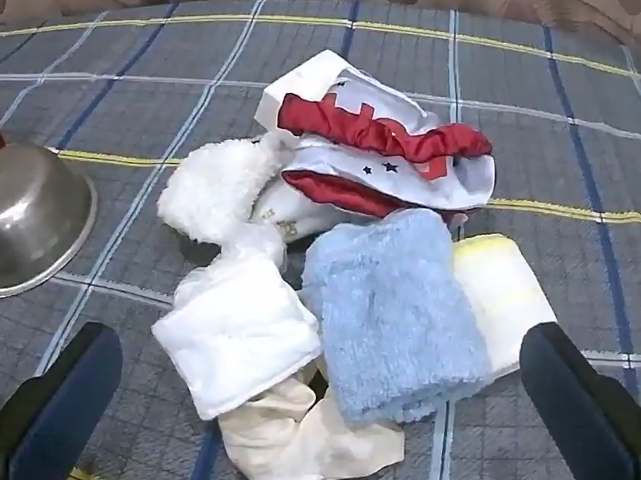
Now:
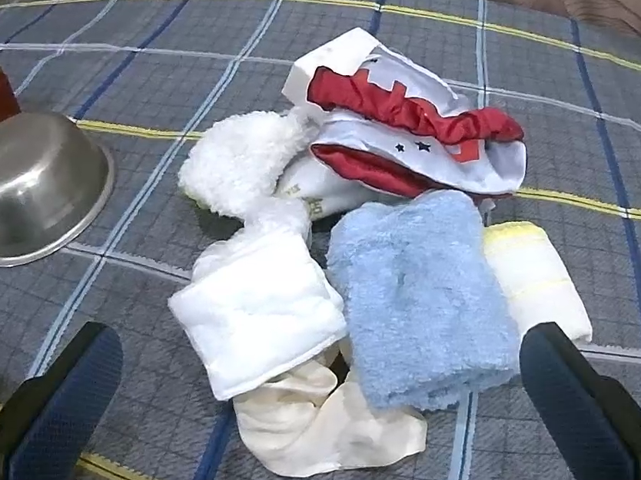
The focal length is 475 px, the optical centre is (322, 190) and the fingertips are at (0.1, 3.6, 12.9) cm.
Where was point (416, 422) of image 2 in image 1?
[393, 433]
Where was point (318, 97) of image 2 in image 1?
[288, 123]
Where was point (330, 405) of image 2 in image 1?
[309, 420]
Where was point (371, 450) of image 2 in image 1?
[351, 462]
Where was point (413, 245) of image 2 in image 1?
[383, 265]
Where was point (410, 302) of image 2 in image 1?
[380, 321]
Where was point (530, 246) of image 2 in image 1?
[500, 259]
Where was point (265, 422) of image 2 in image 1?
[249, 438]
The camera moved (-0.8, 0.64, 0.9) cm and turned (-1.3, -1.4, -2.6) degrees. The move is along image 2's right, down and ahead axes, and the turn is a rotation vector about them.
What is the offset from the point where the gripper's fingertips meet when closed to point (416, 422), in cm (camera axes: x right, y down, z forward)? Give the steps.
In image 1: (393, 433)
Lens distortion: too large to triangulate
Depth ≈ 17.0 cm
Right of the camera ≈ 3.7 cm
Down from the camera ≈ 9.2 cm
Offset = (right, down, depth) − fingertips = (3.7, 9.2, 17.0) − (0.1, 3.6, 12.9) = (3.6, 5.6, 4.1) cm
Between the fingers? no
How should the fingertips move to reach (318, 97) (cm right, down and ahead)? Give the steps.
In image 1: (288, 123)
Lens distortion: small
Corrected for the turn = (288, 123) rotated by (1.3, 1.4, 2.6) degrees = (303, 111)
Parallax in x = 303 − 318 = -15 px
Pixels from centre = 303 − 322 = -19 px
Depth = (focal length × move right − pixels from centre × move ahead) ÷ parallax = (475 × (-0.8) − (-19) × 0.9) ÷ (-15) = (-380 − (-17.1)) ÷ (-15) = -362.9 ÷ (-15) = 24.2 cm
Right of the camera = (x − centre x) × depth ÷ focal length = (318 − 322) × 24.2 ÷ 475 = -0.2 cm
Down from the camera = (y − centre y) × depth ÷ focal length = (97 − 190) × 24.2 ÷ 475 = -4.7 cm
Offset = (right, down, depth) − fingertips = (-0.2, -4.7, 24.2) − (0.1, 3.6, 12.9) = (-0.3, -8.3, 11.3) cm
Between the fingers? no
